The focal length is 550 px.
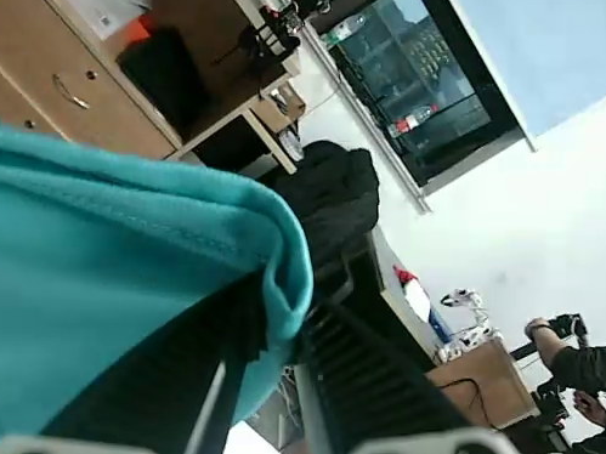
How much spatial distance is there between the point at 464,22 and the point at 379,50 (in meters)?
0.339

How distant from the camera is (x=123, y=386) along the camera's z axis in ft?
0.307

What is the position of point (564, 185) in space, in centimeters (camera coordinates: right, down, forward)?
(112.0, -18.1, 240.5)

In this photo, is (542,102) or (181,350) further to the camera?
(542,102)

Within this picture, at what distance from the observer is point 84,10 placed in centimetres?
116.4

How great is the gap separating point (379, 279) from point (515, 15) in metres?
1.105

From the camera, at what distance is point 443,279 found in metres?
2.612

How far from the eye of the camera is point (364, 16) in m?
2.163

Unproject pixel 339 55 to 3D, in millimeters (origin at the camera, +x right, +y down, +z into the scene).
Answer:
(148, -699, 2218)

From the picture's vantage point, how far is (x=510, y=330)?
271.5cm

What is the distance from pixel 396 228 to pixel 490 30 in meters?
0.910

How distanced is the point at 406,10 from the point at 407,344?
127.2cm

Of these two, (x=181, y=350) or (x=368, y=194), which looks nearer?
(x=181, y=350)

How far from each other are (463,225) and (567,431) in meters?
1.005

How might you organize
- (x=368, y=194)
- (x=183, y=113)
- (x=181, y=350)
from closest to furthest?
(x=181, y=350), (x=183, y=113), (x=368, y=194)

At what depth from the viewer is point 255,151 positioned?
199.8 cm

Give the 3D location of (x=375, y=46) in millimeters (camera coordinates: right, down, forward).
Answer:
(295, -731, 2217)

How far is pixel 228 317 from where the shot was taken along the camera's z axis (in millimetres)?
116

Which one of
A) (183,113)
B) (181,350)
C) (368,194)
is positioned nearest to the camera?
(181,350)

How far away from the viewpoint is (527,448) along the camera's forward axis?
1661mm

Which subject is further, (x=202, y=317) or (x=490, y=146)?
(x=490, y=146)

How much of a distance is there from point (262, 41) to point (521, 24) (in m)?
1.299

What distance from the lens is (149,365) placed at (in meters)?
0.100
